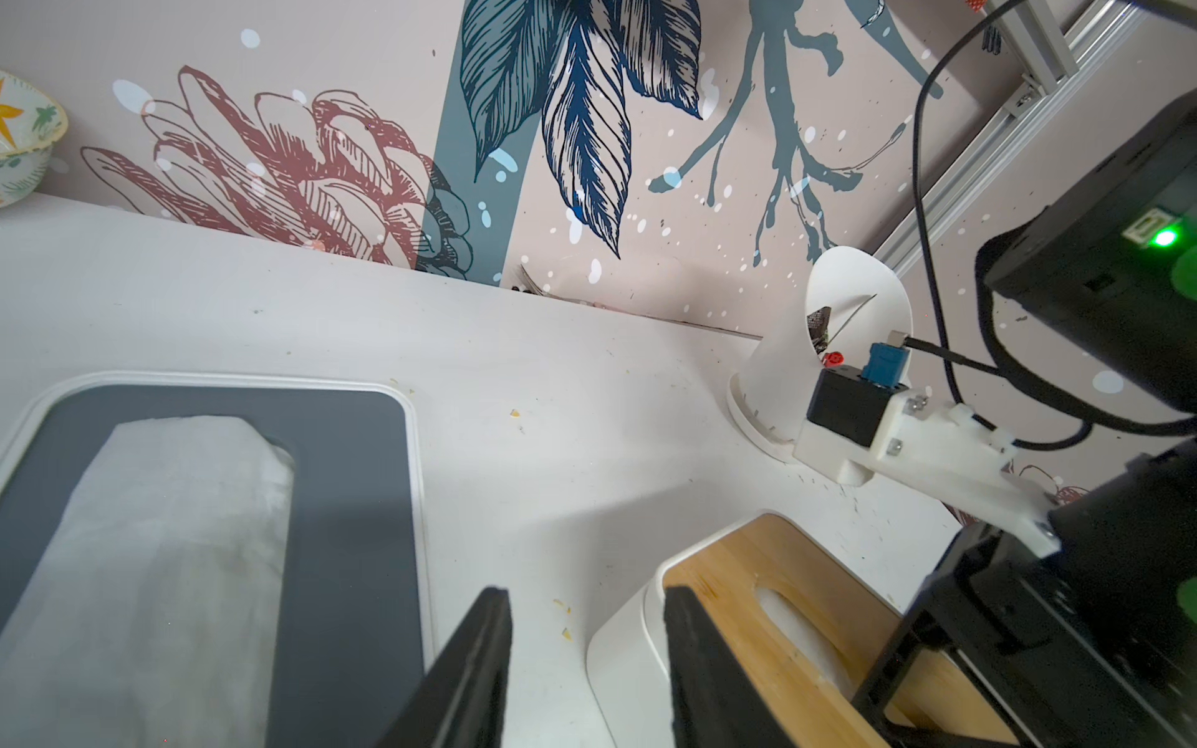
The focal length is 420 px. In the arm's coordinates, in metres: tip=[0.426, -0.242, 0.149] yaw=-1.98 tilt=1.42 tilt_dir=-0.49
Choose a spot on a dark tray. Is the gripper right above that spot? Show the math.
Dark tray: at (351, 518)
Spot straight below the gripper: below the picture
Offset right in the picture ≈ -0.074 m
Offset up in the picture ≈ 0.085 m
Picture right, in the arm's axes = (cos(yaw), sin(yaw)) = (cos(-1.98), sin(-1.98)) = (-0.398, -0.917)
Picture up, in the arm's axes = (-sin(yaw), cos(yaw)) = (0.917, -0.398)
Move = offset right · picture right + offset up · picture up = -0.074 · (-0.398, -0.917) + 0.085 · (0.917, -0.398) = (0.107, 0.034) m
Goal = tip + move = (0.426, -0.242) + (0.107, 0.034) = (0.533, -0.208) m
Distance to move = √(0.107² + 0.034²) = 0.112 m
Lined up (within 0.02 m)? 0.112 ≥ 0.02, so no
